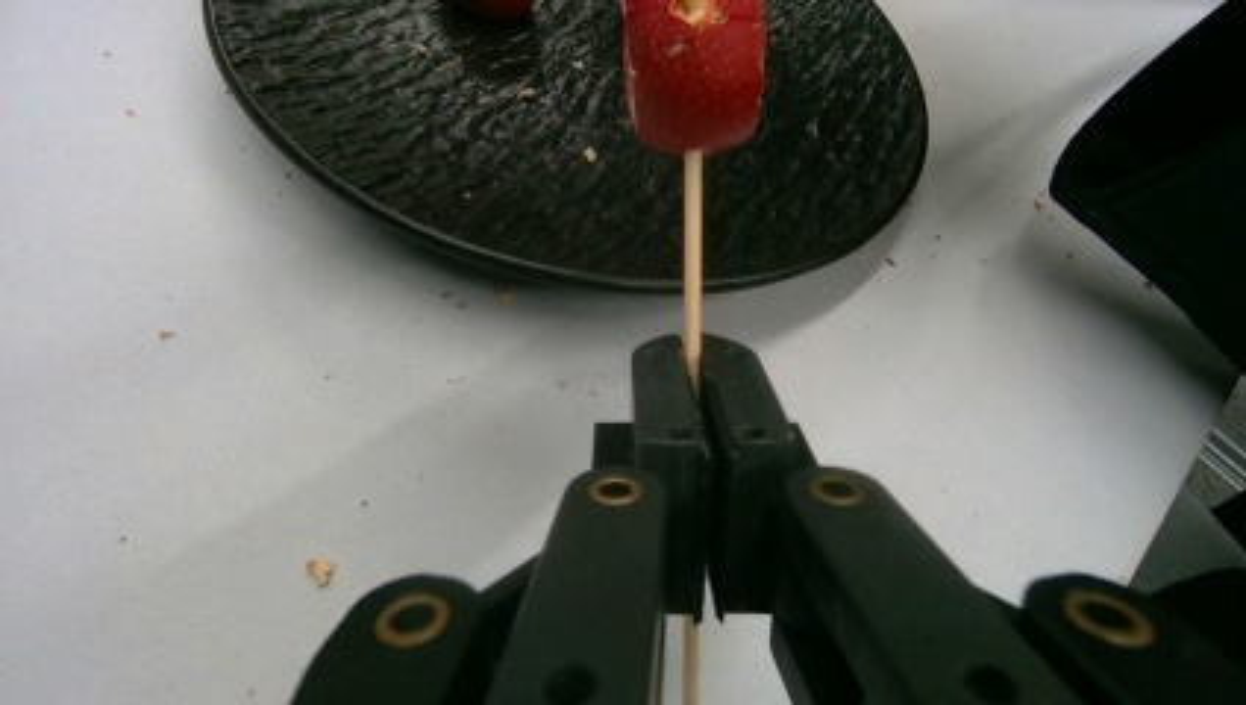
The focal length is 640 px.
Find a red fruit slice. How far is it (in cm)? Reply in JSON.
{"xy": [694, 39], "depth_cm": 8.2}
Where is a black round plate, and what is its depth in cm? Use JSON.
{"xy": [448, 113], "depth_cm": 16.7}
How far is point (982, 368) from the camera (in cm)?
17.8
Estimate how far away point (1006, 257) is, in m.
0.20
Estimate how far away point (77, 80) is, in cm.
16.2
